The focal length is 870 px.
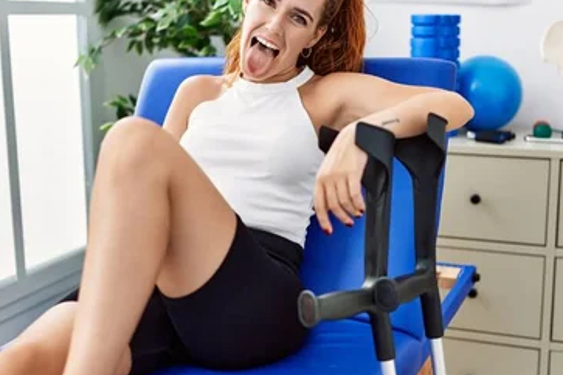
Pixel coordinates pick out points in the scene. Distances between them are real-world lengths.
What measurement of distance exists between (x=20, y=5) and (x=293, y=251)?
3.77 feet

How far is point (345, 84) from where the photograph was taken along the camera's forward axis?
4.98 ft

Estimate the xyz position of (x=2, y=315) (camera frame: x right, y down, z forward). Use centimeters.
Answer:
(-70, 32, 220)

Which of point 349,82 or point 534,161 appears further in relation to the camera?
point 534,161

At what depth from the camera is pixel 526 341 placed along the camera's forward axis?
2083 millimetres

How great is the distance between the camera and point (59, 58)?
7.96ft

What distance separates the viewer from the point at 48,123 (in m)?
2.42

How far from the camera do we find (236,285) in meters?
1.27

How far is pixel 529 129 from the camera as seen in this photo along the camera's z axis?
232 cm

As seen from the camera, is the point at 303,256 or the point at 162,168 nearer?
the point at 162,168

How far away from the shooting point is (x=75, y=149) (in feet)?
8.32

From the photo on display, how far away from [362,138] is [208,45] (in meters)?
1.26

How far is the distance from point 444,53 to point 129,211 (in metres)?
1.15

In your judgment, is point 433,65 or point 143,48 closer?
point 433,65

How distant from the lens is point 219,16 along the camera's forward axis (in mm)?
2141

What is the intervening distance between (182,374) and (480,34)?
1411 millimetres

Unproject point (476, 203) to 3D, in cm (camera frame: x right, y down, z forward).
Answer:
(46, 4, 206)

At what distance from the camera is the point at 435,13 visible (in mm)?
2394

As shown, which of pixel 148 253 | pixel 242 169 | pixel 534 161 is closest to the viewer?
pixel 148 253

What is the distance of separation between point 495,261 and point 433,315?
863mm

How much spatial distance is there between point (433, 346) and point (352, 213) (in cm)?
32

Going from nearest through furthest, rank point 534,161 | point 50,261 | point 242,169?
1. point 242,169
2. point 534,161
3. point 50,261

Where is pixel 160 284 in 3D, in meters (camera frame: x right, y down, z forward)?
(-0.18, 0.14, 1.28)
